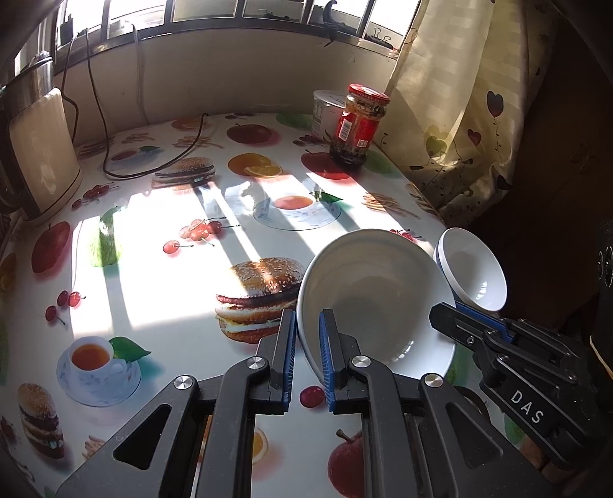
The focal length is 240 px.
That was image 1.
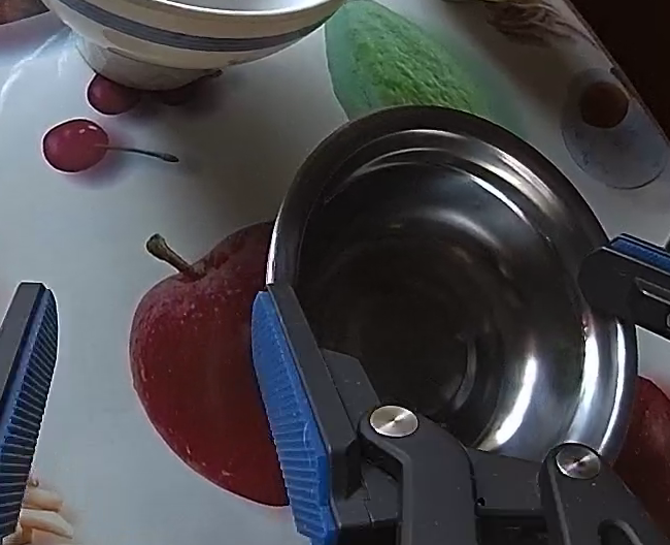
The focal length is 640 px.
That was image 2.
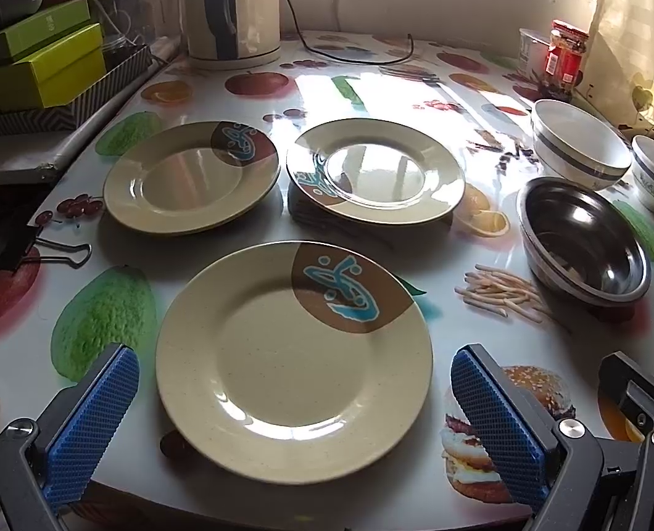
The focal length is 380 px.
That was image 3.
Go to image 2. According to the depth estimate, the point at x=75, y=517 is 15 centimetres from the camera.
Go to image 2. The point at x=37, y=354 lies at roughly 10 centimetres from the camera.
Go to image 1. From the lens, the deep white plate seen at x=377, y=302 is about 16 centimetres away.
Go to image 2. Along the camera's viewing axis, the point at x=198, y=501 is 16 centimetres out.
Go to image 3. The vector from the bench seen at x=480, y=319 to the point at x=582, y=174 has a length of 17 centimetres.
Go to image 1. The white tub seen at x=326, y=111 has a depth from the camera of 35 centimetres.
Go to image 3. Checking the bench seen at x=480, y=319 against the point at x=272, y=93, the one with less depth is the bench seen at x=480, y=319.
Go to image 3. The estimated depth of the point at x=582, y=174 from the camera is 27 centimetres.
